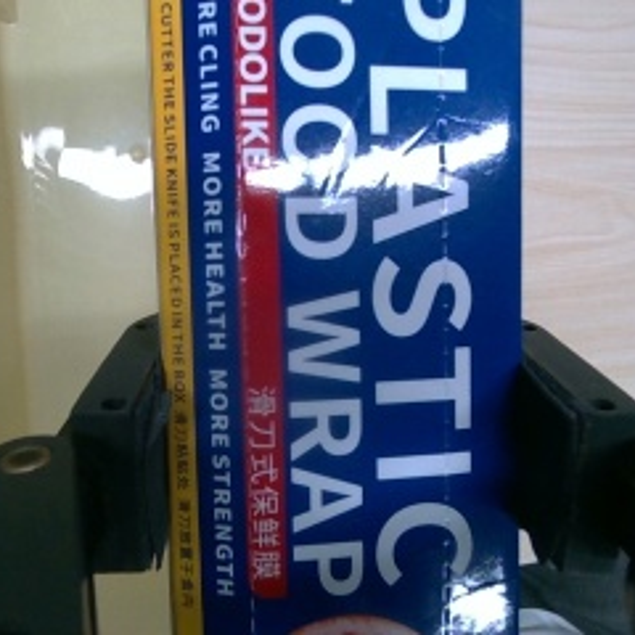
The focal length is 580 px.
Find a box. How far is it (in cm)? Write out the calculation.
Position in the image: (337, 112)
Edges: (162, 317), (519, 317)
Size in the image = 519 - 162 = 357 px
True size ~ 5.3 cm
Distance = focal length * true size / size in the image = 580 * 5.3 / 357 = 8.6 cm
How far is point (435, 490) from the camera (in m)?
0.085
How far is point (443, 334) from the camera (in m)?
0.084
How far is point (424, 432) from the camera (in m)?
0.085
